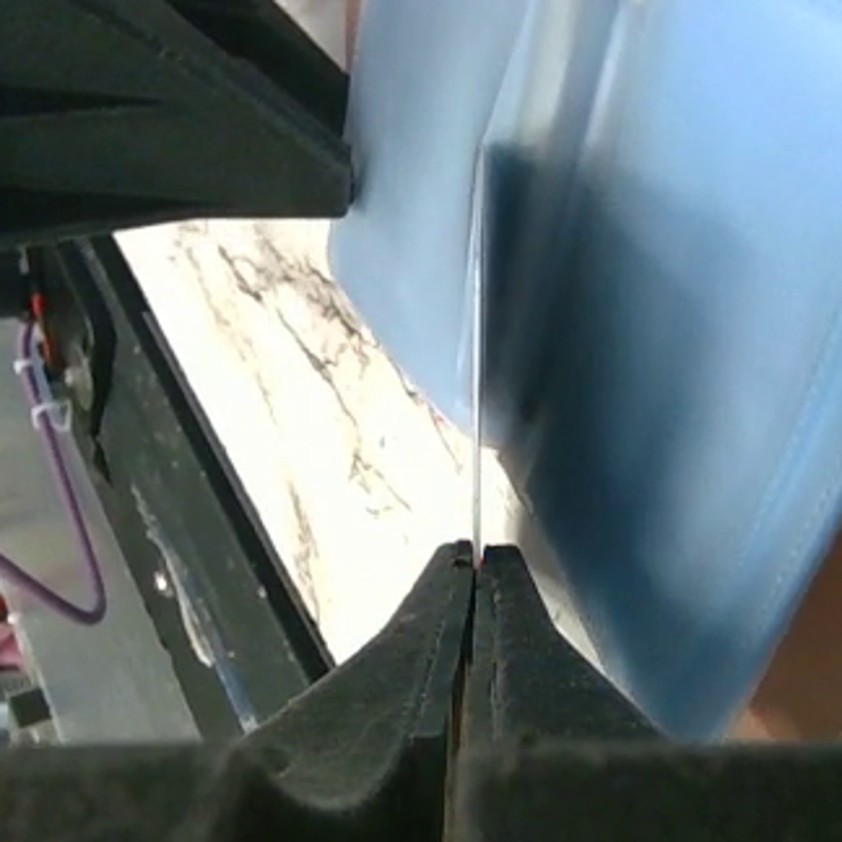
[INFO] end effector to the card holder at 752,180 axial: 0.012 m
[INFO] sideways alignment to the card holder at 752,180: right 0.031 m
